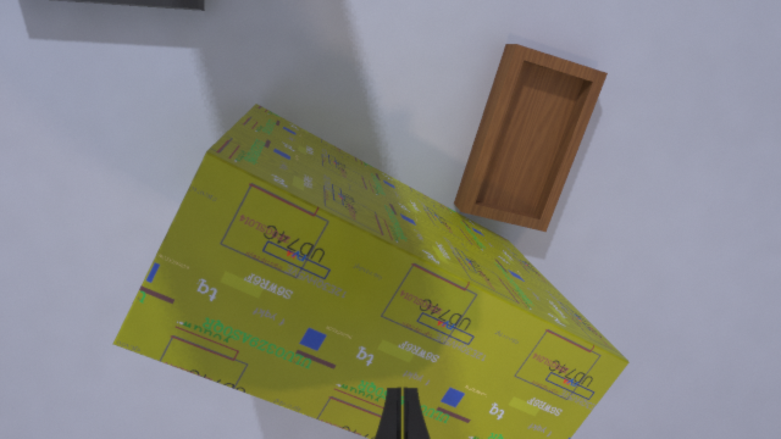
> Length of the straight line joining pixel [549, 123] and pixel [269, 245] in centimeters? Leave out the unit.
22.8
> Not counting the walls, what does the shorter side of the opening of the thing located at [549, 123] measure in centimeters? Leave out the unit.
4.9
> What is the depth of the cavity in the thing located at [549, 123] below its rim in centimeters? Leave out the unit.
1.2
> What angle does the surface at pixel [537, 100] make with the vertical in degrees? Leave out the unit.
90
